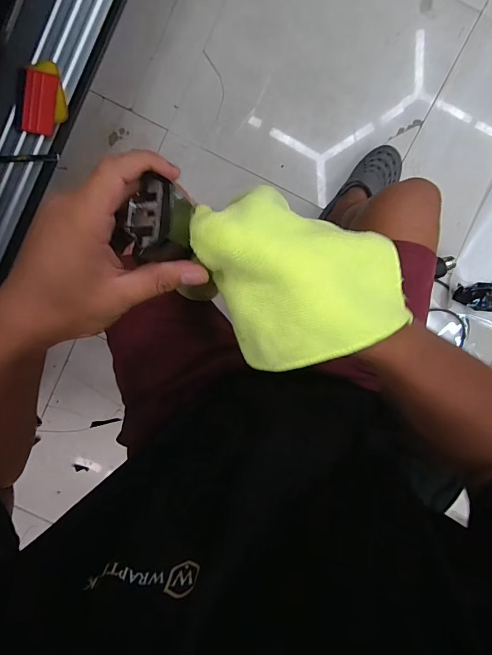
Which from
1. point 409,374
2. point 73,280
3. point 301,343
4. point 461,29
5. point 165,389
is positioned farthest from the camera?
point 461,29

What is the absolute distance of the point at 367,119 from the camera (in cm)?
95.2

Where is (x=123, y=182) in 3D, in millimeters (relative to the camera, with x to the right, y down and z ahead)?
(-67, -79, 199)

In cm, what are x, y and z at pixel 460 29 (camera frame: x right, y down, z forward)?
(53.2, -74.3, 91.0)

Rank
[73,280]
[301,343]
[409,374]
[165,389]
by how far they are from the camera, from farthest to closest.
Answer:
1. [165,389]
2. [409,374]
3. [301,343]
4. [73,280]

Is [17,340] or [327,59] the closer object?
[17,340]

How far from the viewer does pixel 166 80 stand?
93.6 cm

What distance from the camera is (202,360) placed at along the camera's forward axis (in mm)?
470

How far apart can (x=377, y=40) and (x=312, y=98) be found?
20.2 cm

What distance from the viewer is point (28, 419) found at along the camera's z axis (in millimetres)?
324

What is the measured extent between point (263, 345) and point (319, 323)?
1.71 inches

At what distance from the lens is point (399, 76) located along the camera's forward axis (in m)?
0.927

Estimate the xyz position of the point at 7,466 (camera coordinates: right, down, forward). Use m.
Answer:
(-0.217, 0.126, 0.332)

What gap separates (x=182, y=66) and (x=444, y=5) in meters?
0.665

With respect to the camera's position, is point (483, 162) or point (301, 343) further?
point (483, 162)

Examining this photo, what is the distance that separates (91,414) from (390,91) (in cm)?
121.0

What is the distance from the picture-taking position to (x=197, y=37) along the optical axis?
92.3 centimetres

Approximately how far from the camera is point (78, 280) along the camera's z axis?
20.7 cm

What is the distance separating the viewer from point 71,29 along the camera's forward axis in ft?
2.034

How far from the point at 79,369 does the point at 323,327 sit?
0.978 meters

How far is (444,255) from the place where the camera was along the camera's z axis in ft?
3.171

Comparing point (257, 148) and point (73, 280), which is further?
point (257, 148)

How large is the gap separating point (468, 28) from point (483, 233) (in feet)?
1.651
